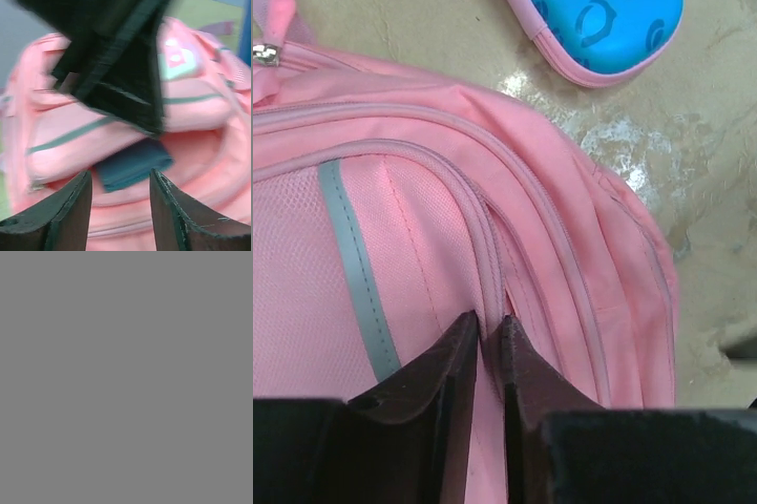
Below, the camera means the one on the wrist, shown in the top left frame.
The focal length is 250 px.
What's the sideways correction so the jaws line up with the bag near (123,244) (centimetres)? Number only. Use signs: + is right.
0.3
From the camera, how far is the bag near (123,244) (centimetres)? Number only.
23.5
